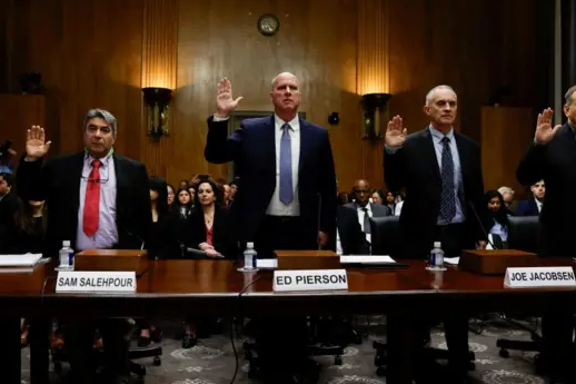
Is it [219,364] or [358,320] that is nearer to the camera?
[219,364]

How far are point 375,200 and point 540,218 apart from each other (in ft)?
12.5

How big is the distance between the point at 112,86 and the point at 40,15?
140 centimetres

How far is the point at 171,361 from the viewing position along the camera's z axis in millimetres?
3386

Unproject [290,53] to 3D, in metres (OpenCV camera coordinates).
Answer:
(0.04, -2.02, 8.45)

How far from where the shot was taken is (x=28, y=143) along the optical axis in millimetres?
2402

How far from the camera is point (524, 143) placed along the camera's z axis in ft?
27.1

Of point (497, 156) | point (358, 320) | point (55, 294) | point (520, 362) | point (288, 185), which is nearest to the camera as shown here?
point (55, 294)

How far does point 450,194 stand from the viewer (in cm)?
260

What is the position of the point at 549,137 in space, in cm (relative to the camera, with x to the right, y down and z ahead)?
(114, -24, 249)

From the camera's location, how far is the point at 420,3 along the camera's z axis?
8572 mm

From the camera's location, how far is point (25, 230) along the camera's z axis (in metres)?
3.84

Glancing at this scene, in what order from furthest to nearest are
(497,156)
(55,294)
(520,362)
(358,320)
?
(497,156) → (358,320) → (520,362) → (55,294)

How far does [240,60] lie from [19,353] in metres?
6.71

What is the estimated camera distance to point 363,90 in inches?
334

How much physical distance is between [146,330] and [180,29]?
5.55 m

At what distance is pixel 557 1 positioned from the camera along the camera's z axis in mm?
7726

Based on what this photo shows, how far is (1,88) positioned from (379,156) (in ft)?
18.0

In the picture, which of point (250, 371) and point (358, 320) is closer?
point (250, 371)

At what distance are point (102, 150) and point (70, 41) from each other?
6.34 meters

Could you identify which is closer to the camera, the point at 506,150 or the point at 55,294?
the point at 55,294

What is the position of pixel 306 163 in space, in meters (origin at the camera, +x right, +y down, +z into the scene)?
(0.09, -0.13, 2.67)

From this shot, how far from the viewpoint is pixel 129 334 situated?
9.98 ft
